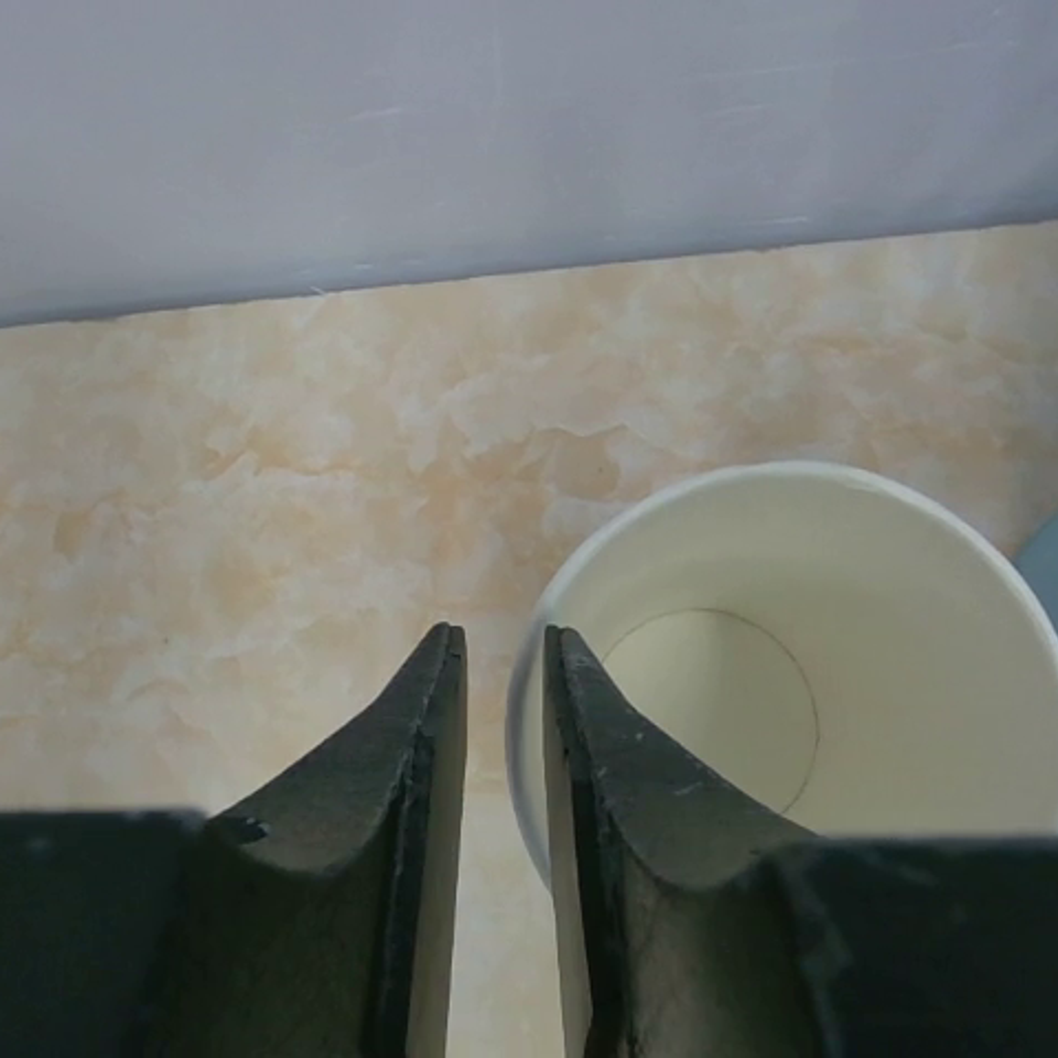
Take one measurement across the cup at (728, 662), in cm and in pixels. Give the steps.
Actual size ≈ 8.7 cm
Opposite edges: (513, 680), (1055, 636)
Apparent size = √((1055 - 513)² + (680 - 636)²) = 544 px
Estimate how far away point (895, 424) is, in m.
0.347
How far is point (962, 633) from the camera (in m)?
0.168
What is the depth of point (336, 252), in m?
0.370
